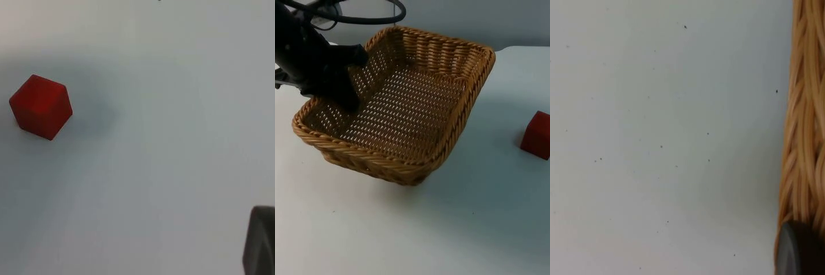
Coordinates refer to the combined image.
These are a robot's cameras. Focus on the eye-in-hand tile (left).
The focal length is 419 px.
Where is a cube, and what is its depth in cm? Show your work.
Position in the image: (40, 106)
Opposite edges: (19, 88), (64, 124)
Apparent size = sqrt((64 - 19)^2 + (124 - 88)^2) = 58 px
Real size: about 6.8 cm
Depth = focal length * real size / apparent size = 419 * 6.8 / 58 = 49.1 cm
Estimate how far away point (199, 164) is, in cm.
46.0
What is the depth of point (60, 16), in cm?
67.6
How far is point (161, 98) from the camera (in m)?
0.534
